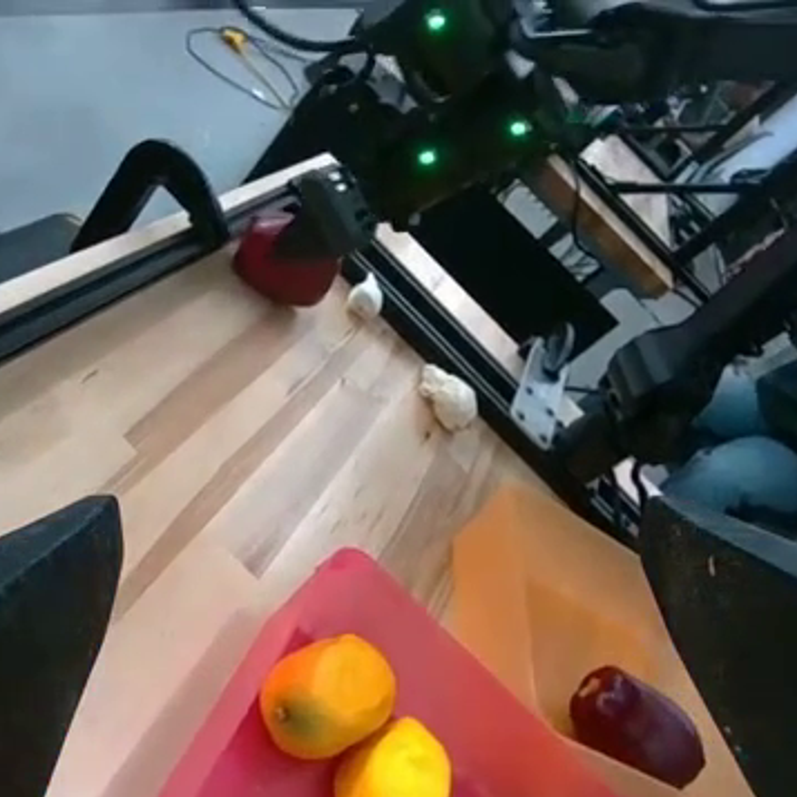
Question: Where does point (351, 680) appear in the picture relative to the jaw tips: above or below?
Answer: below

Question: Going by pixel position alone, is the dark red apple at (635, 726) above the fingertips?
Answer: no

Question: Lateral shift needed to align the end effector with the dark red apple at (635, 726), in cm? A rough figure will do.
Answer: right: 19 centimetres

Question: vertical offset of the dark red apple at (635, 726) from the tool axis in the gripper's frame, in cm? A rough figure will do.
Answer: down: 30 centimetres

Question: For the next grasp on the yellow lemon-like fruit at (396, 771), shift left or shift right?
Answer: right

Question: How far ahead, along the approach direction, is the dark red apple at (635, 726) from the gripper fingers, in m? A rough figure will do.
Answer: 0.27 metres

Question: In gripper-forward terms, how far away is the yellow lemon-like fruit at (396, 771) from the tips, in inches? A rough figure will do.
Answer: 7 inches

